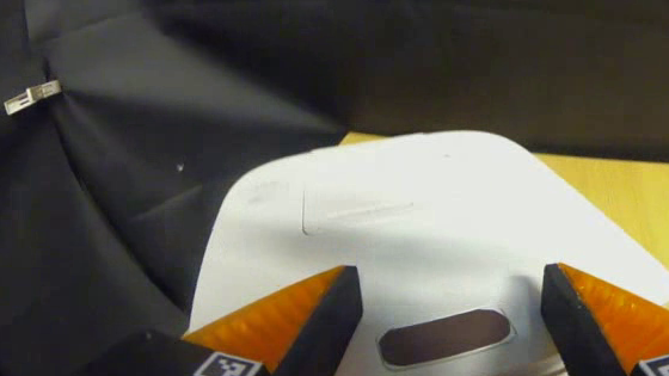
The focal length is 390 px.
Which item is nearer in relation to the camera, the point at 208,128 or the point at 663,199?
the point at 663,199

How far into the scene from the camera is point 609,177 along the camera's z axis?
0.47 meters

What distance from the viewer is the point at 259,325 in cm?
12.6

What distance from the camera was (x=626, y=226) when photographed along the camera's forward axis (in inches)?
15.63

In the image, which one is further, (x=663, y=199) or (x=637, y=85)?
(x=663, y=199)

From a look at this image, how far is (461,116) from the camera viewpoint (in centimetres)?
50.7

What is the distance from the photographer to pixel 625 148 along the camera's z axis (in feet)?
1.47

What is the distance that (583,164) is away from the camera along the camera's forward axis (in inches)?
19.88

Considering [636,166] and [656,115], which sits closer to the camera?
[656,115]

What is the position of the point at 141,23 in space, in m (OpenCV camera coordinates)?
(-0.328, -0.261, 0.504)

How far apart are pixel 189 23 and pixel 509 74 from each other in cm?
46.7

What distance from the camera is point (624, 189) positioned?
0.45 meters

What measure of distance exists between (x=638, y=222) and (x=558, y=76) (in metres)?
0.26

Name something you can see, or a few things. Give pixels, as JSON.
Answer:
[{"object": "white rice cooker", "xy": [429, 214]}]

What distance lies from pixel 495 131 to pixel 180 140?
527mm

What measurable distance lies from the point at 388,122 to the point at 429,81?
12.0 centimetres

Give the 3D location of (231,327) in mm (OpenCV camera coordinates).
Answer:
(-39, 55, 123)

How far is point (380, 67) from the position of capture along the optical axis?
0.47 m
